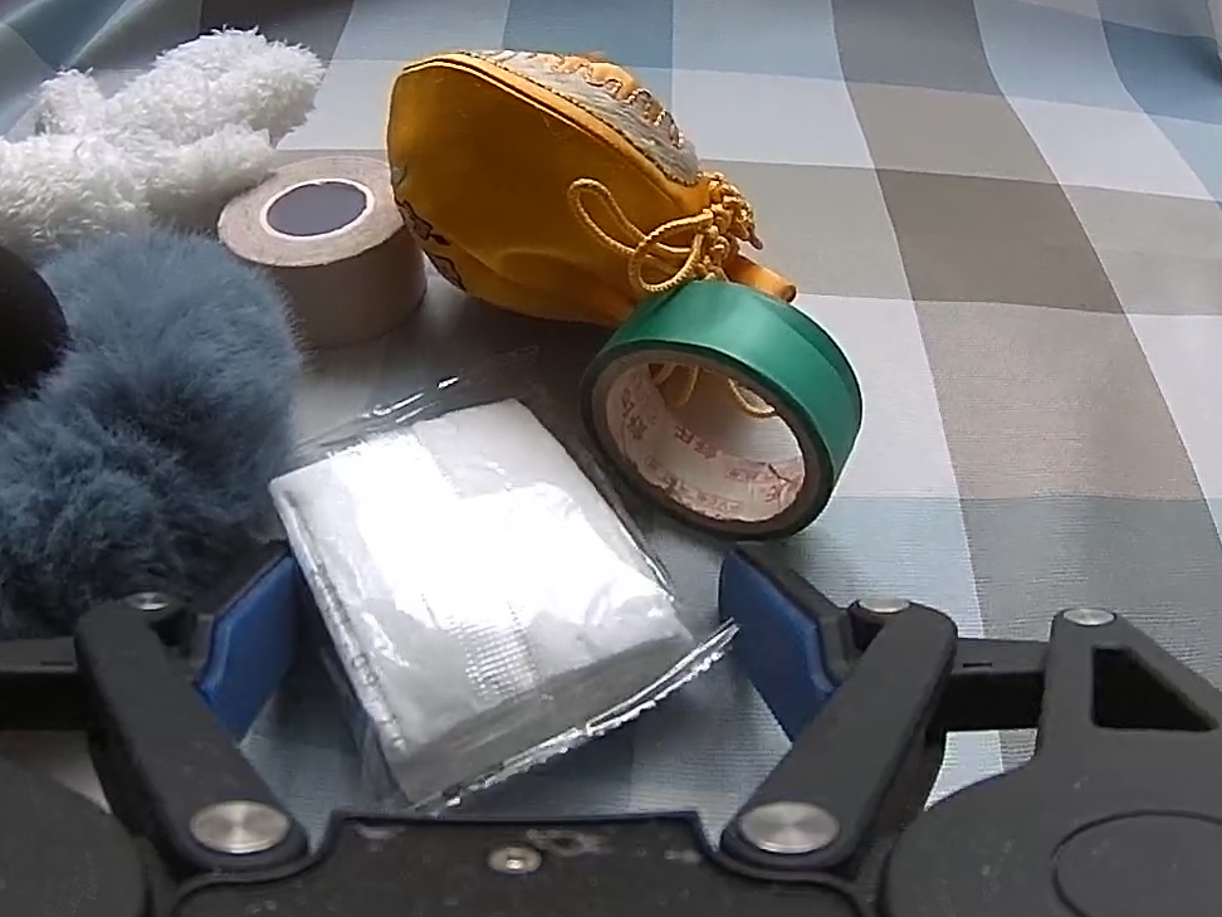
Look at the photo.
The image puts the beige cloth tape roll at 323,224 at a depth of 213 mm.
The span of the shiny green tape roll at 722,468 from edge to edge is 44 mm.
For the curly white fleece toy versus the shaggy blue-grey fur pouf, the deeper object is the curly white fleece toy.
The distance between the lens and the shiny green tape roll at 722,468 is 175 mm.
